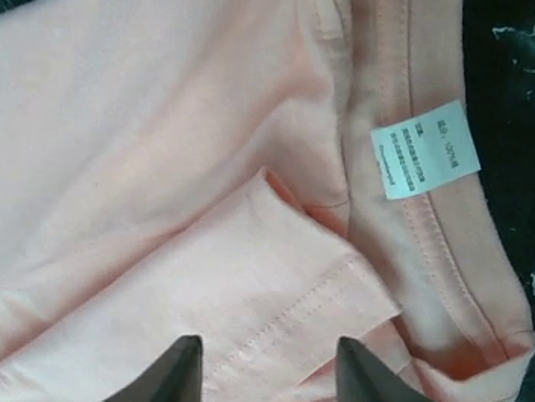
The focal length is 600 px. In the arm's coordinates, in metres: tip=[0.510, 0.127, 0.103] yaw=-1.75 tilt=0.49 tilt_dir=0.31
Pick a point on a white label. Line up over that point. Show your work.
White label: pixel (425, 152)
Going straight down, the gripper lands at: (322, 234)
Error right in the picture ≈ 0.034 m
Error up in the picture ≈ 0.033 m
Picture right, in the arm's axes = (cos(yaw), sin(yaw)) = (cos(-1.75), sin(-1.75)) = (-0.178, -0.984)
Picture up, in the arm's axes = (-sin(yaw), cos(yaw)) = (0.984, -0.178)
Move = error right × picture right + error up × picture up = 0.034 × (-0.178, -0.984) + 0.033 × (0.984, -0.178) = (0.026, -0.039) m
Goal = tip + move = (0.510, 0.127) + (0.026, -0.039) = (0.536, 0.088) m
Length of the move = √(0.026² + (-0.039)²) = 0.047 m
Lined up before moving (within 0.02 m)? 0.047 ≥ 0.02, so no
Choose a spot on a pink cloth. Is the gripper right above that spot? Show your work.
Pink cloth: pixel (122, 167)
Going straight down, the gripper lands at: (322, 234)
Error right in the picture ≈ -0.080 m
Error up in the picture ≈ 0.020 m
Picture right, in the arm's axes = (cos(yaw), sin(yaw)) = (cos(-1.75), sin(-1.75)) = (-0.178, -0.984)
Picture up, in the arm's axes = (-sin(yaw), cos(yaw)) = (0.984, -0.178)
Move = error right × picture right + error up × picture up = -0.080 × (-0.178, -0.984) + 0.020 × (0.984, -0.178) = (0.034, 0.075) m
Goal = tip + move = (0.510, 0.127) + (0.034, 0.075) = (0.544, 0.202) m
Length of the move = √(0.034² + 0.075²) = 0.082 m
Lined up (within 0.02 m)? 0.082 ≥ 0.02, so no
